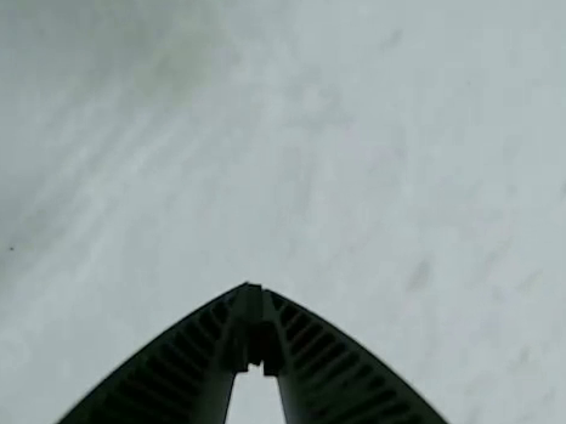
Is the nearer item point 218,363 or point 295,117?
point 218,363

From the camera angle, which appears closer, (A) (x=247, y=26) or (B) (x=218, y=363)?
(B) (x=218, y=363)

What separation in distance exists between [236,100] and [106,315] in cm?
8.3

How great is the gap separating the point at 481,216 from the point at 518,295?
34 mm

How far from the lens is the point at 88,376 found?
7.35 inches

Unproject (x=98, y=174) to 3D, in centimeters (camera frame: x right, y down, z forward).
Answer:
(-5.8, -1.2, 17.5)

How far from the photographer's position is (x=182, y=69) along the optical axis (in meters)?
0.173

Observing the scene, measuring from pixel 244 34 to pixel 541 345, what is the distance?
157 mm

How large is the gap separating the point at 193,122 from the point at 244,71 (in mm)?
23

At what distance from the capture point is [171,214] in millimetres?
181

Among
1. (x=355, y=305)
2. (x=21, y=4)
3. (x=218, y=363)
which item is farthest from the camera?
(x=355, y=305)

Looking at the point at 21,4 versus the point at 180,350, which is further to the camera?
the point at 21,4

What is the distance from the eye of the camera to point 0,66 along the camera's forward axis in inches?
6.53

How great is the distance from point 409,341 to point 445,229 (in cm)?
4.4

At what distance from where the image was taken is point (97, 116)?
0.172 metres

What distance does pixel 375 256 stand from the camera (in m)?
0.192

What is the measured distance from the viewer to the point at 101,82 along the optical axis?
0.170 metres

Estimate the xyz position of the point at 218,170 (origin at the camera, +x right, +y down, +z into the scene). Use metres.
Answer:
(-0.021, -0.014, 0.180)

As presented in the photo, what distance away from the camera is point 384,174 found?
0.613 ft

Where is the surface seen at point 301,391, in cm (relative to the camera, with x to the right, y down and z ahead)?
(0.3, 3.1, 9.4)

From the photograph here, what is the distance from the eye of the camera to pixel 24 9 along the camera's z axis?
164mm

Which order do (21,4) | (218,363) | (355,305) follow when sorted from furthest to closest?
1. (355,305)
2. (21,4)
3. (218,363)
